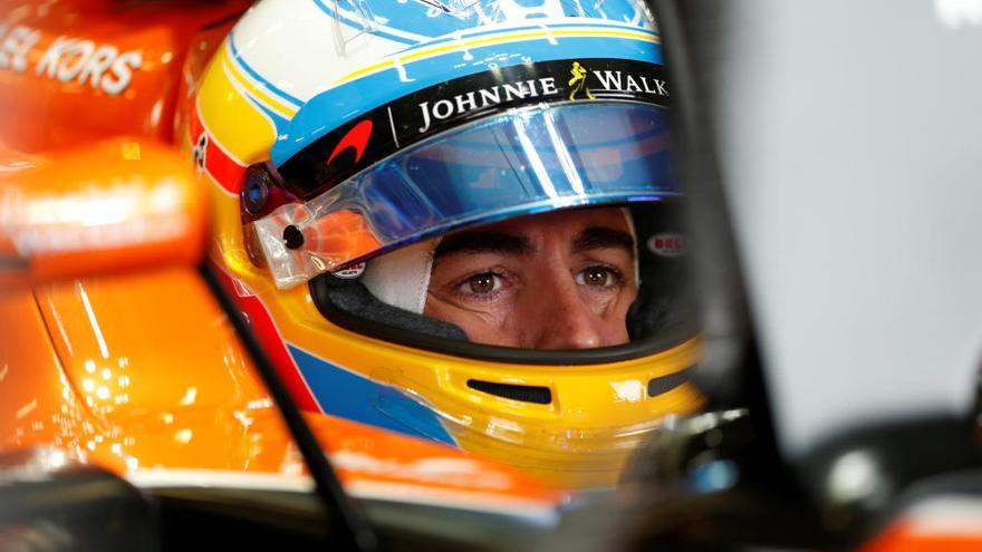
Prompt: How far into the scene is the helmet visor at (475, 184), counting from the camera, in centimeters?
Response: Approximately 96.1 centimeters.

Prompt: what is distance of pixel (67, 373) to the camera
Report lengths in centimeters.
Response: Approximately 95.0 centimeters.

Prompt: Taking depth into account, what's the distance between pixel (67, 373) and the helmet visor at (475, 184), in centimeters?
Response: Approximately 21.6 centimeters.

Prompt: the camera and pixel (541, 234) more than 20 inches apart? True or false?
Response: True.

